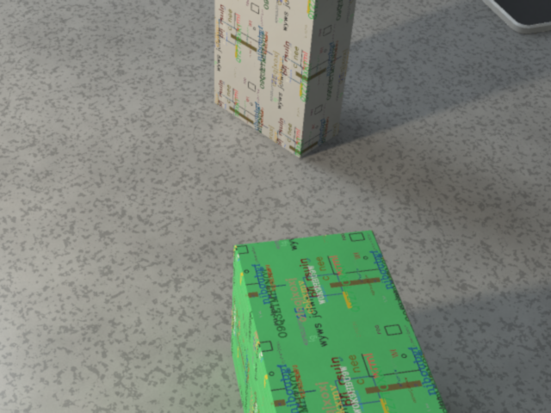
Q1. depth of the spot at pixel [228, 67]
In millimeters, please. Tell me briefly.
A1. Roughly 539 mm.

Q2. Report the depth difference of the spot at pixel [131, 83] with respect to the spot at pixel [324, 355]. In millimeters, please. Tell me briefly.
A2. Something like 261 mm.

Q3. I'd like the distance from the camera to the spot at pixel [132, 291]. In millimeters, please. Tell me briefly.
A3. Approximately 442 mm.

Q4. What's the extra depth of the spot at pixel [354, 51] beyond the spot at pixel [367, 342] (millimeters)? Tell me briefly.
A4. Something like 301 mm.

